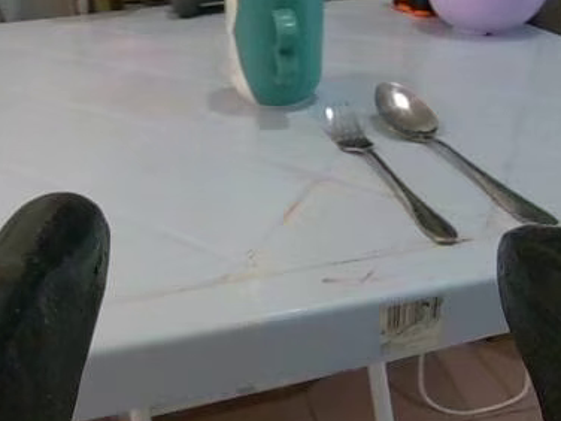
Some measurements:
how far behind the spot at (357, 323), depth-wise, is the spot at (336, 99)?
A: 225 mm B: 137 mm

A

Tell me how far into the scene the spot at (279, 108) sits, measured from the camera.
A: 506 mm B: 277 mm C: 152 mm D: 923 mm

A

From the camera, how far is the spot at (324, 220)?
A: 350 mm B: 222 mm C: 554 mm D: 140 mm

A

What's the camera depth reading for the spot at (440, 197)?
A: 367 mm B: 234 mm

A

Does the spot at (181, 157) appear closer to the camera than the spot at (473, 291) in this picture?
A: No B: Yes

A

